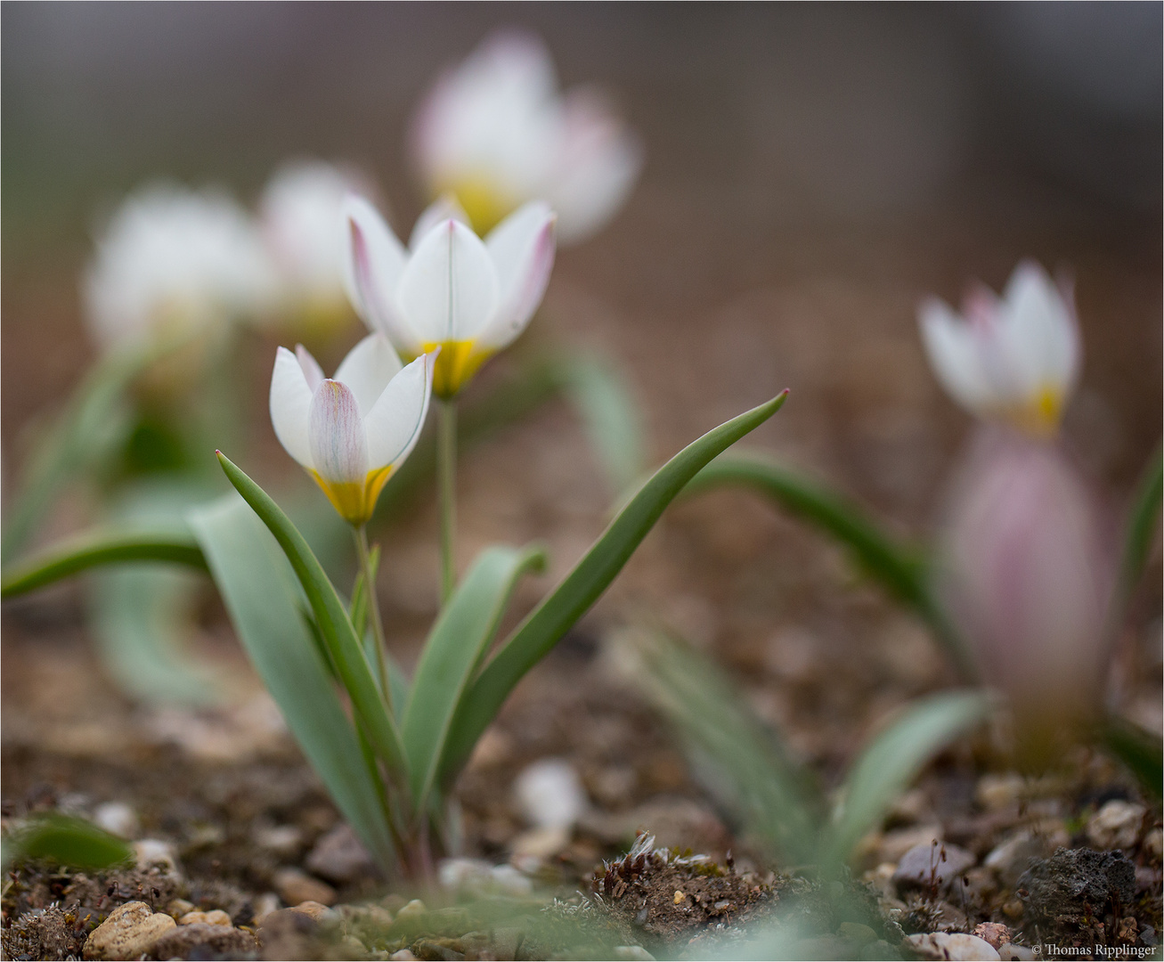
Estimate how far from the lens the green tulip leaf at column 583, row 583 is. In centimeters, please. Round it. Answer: 23
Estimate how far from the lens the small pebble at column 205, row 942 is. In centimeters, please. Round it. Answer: 22
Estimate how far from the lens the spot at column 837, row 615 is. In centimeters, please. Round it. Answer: 42
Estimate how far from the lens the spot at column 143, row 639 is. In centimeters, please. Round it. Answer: 38
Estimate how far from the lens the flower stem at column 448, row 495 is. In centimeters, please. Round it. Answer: 25
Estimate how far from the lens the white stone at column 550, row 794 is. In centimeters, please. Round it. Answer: 31
